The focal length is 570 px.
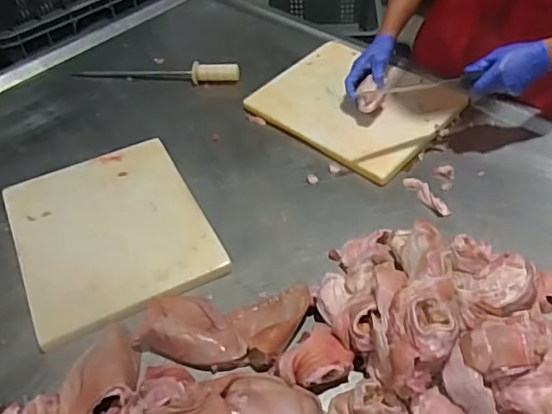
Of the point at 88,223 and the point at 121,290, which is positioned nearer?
the point at 121,290

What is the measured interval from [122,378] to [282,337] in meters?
0.220

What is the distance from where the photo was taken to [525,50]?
0.961 metres

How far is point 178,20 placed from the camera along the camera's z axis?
57.07 inches

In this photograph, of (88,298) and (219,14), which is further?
(219,14)

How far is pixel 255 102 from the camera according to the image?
3.961 feet

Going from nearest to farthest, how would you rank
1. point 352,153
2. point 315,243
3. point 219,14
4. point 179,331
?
1. point 179,331
2. point 315,243
3. point 352,153
4. point 219,14

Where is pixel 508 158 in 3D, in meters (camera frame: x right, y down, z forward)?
(0.437, -0.091, 1.050)

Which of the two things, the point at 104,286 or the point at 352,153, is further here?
the point at 352,153

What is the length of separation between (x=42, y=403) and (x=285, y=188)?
0.523 metres

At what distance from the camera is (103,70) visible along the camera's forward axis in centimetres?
133.1

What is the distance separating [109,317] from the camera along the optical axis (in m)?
0.856

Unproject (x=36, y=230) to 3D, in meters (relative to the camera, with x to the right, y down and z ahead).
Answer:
(-0.405, 0.038, 0.985)

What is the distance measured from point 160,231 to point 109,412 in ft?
1.018

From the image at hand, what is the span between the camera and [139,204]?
1.013m

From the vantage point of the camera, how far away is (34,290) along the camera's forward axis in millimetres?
896

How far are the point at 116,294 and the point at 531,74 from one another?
779 millimetres

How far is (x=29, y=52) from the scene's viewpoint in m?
1.411

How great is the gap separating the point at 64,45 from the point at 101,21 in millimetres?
147

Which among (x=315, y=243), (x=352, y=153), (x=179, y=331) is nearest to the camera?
(x=179, y=331)

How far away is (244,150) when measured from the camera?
1124 millimetres

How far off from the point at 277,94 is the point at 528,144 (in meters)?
0.516

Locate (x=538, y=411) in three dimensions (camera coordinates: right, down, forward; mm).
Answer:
(319, 248, 686)
